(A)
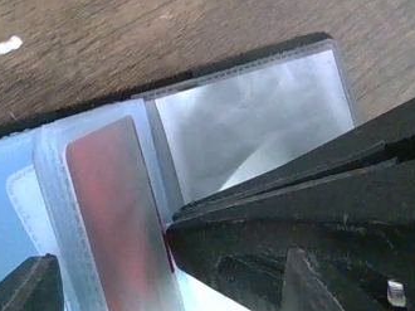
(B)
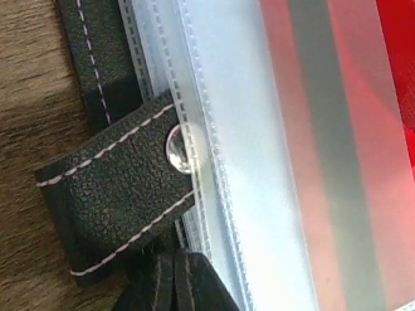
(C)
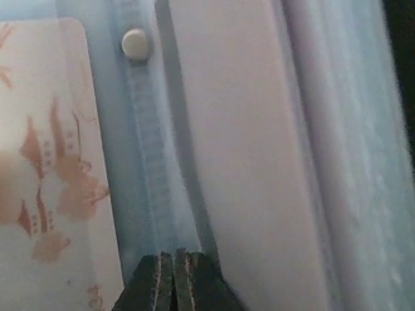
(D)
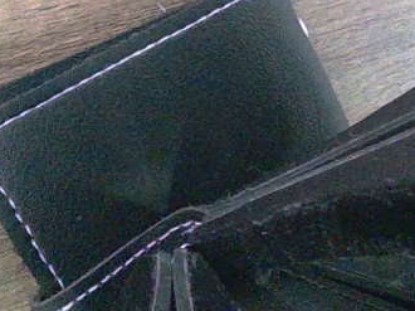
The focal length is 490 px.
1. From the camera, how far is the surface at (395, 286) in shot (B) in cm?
approximately 11.8 cm
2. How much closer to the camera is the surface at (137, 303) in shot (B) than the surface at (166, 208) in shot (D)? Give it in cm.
3.4 cm
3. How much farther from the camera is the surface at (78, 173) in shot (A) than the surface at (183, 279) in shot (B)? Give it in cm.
3.2 cm
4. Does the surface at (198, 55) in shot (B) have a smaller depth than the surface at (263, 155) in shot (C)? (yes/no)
no
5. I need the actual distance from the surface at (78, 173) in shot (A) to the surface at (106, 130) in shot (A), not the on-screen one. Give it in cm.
approximately 1.6 cm
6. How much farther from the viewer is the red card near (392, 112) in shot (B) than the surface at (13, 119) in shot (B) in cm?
approximately 2.5 cm
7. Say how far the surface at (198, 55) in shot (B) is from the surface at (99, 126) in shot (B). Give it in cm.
approximately 2.3 cm
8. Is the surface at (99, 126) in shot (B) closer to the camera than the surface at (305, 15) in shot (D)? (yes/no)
yes
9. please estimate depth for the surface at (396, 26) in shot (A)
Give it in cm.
approximately 19.3 cm
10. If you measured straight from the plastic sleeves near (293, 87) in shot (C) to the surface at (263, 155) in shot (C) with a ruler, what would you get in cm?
approximately 1.2 cm
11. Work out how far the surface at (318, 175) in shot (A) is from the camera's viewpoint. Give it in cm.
approximately 11.7 cm
